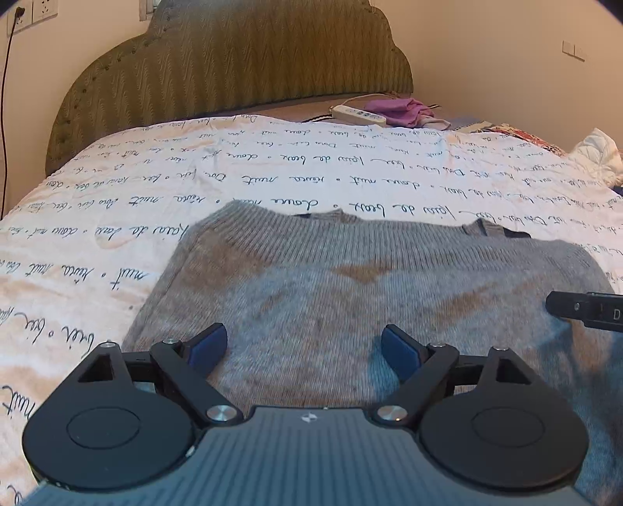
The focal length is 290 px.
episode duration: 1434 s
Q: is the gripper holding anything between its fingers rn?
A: no, fingers are open with nothing gripped
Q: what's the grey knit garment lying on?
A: the bed with the script-print sheet
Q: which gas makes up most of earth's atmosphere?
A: nitrogen
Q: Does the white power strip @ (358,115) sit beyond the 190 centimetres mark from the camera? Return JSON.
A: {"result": false}
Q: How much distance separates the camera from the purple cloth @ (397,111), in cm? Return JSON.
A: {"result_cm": 82}
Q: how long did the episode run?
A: The episode ran for 1434 s.
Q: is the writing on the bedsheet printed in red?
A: no, it's dark, black or navy
